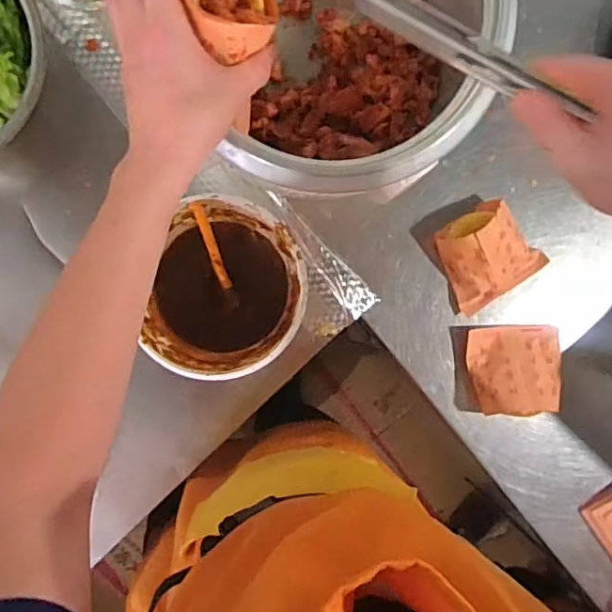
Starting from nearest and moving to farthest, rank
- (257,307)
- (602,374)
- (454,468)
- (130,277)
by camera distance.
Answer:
1. (130,277)
2. (257,307)
3. (602,374)
4. (454,468)

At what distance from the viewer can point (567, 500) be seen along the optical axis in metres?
0.78

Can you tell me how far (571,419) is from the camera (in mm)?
898

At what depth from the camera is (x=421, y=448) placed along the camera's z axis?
150.1 centimetres

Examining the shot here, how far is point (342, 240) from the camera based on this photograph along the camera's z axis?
741 mm

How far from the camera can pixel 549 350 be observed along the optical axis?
29.60 inches

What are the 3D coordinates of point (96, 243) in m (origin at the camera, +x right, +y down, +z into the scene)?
(-0.135, -0.040, 0.365)

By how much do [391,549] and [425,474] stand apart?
1198 mm

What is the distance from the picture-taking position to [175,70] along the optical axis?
0.37 metres

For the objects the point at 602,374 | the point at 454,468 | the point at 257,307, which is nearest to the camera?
the point at 257,307

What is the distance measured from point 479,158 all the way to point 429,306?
0.686ft

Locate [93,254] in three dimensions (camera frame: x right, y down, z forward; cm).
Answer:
(-13.7, -3.3, 36.4)

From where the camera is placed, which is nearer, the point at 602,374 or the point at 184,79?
the point at 184,79

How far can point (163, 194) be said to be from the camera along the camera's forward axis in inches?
14.99

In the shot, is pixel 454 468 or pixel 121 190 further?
pixel 454 468

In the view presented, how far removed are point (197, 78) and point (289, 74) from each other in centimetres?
26.6

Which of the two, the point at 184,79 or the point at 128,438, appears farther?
the point at 128,438

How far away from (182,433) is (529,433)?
47.3 centimetres

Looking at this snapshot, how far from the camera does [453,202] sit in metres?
0.77

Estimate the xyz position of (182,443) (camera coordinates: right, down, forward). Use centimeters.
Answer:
(-16.6, 18.5, 76.4)

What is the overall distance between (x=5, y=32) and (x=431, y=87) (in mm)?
476

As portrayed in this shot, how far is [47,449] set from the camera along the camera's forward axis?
1.144ft

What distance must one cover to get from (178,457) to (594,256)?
24.56 inches
